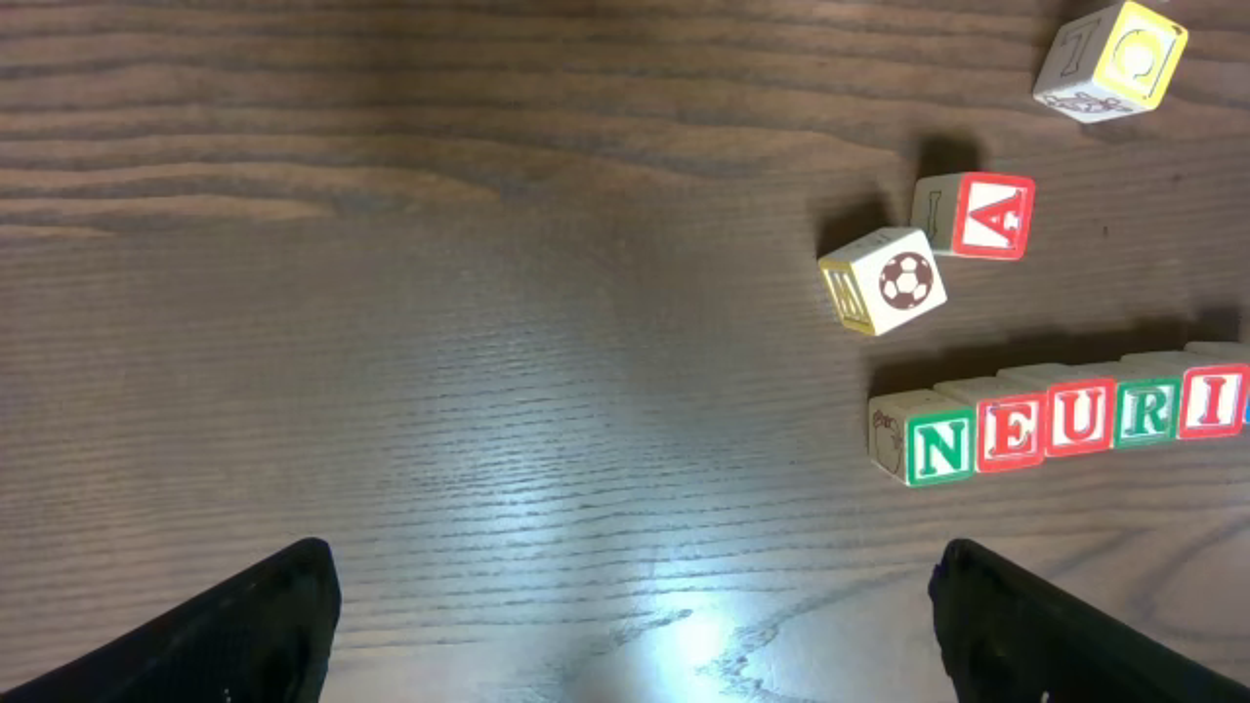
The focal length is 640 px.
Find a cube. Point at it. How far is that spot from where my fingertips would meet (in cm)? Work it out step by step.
Where the fingertips would meet: at (623, 577), depth ≈ 9.5 cm
Cube: at (1114, 57), depth ≈ 22.7 cm
Ahead = object depth - fingertip depth = 22.7 - 9.5 = 13.2 cm
Right of the fingertips ≈ 17.6 cm
Down from the fingertips ≈ -14.0 cm
Total distance = sqrt(ahead^2 + right^2 + down^2) = sqrt(13.2^2 + 17.6^2 + (-14.0)^2) = 26.1 cm
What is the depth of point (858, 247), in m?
0.240
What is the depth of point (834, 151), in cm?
25.1
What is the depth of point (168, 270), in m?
0.228
